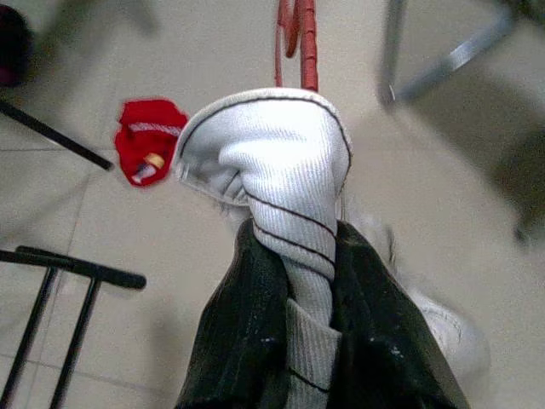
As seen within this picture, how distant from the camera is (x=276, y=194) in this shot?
0.211 feet

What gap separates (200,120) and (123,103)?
0.971 metres

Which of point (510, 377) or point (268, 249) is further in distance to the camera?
point (510, 377)

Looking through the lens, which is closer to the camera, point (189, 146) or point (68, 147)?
point (189, 146)

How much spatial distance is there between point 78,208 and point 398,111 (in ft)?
2.703

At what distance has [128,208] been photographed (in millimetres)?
860

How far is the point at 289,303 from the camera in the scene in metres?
0.063

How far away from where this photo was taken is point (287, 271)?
0.065 metres

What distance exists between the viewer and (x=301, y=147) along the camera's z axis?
0.066 metres

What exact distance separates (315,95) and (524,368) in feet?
2.439

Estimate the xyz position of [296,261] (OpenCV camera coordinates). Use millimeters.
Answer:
(4, 12, 64)

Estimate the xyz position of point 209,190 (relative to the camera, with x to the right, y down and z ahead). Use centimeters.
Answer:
(-1.7, -0.2, 9.4)

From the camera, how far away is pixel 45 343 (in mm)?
811

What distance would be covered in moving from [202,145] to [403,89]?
77.1cm

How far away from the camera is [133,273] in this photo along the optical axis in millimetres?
812

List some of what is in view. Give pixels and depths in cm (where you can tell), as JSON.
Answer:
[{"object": "bunched-up white ribbed garment", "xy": [272, 163], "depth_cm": 6.6}, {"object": "red hanger", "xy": [309, 47]}]

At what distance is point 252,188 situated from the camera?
0.224ft

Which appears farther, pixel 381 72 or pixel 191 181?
pixel 381 72
